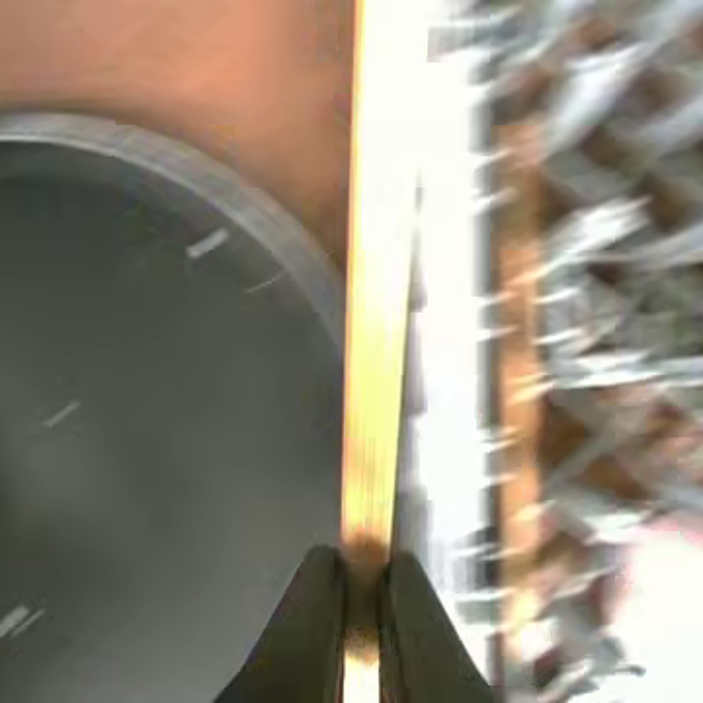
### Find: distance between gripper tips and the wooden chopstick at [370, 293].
Around 4.5 cm

